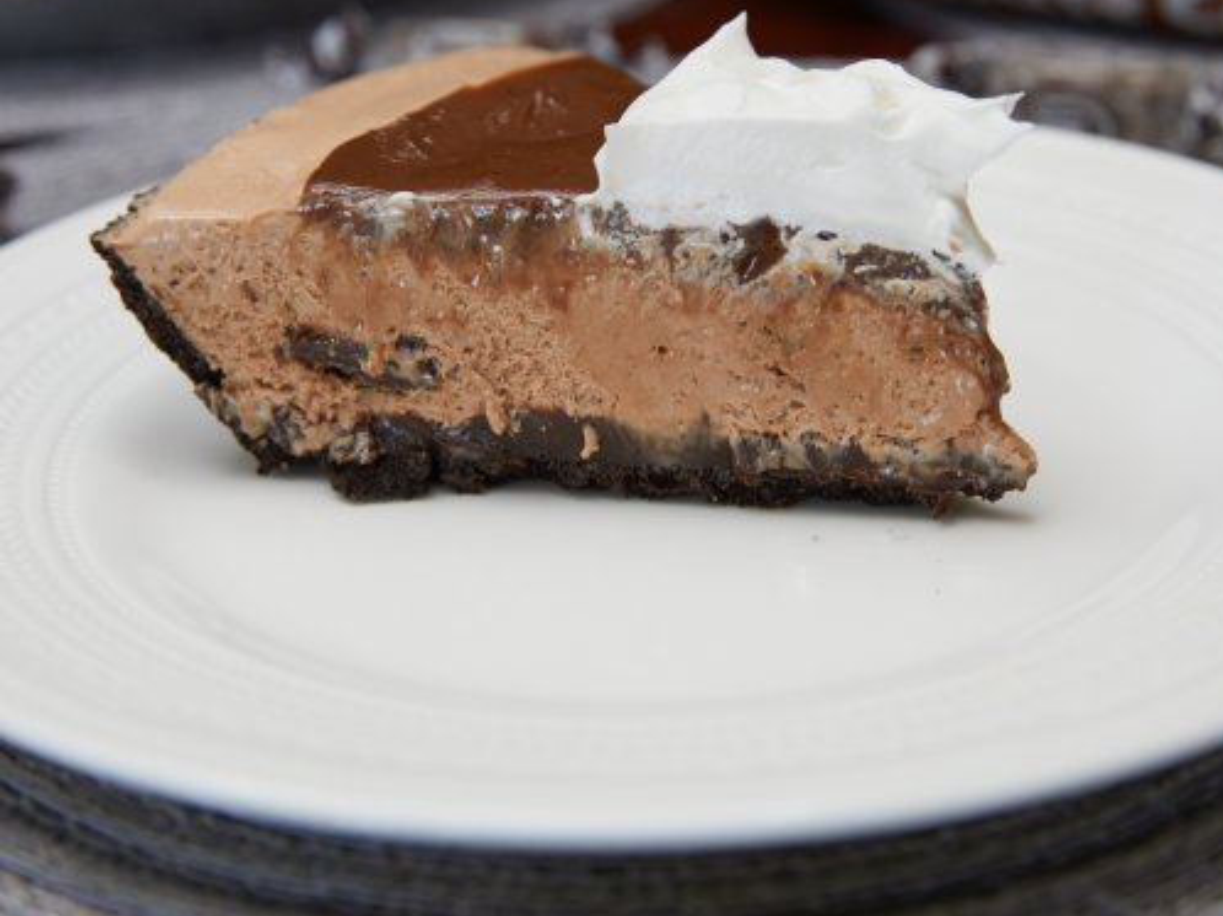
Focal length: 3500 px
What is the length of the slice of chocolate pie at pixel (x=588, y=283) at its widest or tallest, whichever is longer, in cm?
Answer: Looks like 10.6 cm.
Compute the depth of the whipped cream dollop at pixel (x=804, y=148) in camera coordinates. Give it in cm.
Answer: 41.0 cm from the camera.
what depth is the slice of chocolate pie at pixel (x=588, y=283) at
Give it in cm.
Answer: About 42.3 cm from the camera.
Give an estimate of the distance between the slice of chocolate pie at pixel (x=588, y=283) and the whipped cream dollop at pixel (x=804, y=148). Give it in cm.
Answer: The distance is about 3.3 cm.
